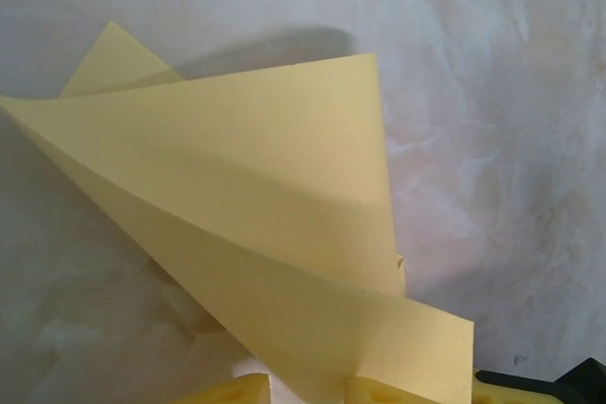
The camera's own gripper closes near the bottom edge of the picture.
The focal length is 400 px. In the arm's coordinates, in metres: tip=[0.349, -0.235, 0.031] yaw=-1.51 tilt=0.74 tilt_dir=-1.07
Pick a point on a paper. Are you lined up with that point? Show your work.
Paper: at (245, 179)
Where the gripper would land if lowered straight down: (302, 390)
Offset right in the picture ≈ -0.010 m
Offset up in the picture ≈ 0.049 m
Picture right, in the arm's axes = (cos(yaw), sin(yaw)) = (cos(-1.51), sin(-1.51)) = (0.061, -0.998)
Picture up, in the arm's axes = (-sin(yaw), cos(yaw)) = (0.998, 0.061)
Move = offset right × picture right + offset up × picture up = -0.010 × (0.061, -0.998) + 0.049 × (0.998, 0.061) = (0.048, 0.013) m
Goal = tip + move = (0.349, -0.235) + (0.048, 0.013) = (0.397, -0.222) m
Length of the move = √(0.048² + 0.013²) = 0.050 m
Lined up (within 0.02 m)? 0.050 ≥ 0.02, so no
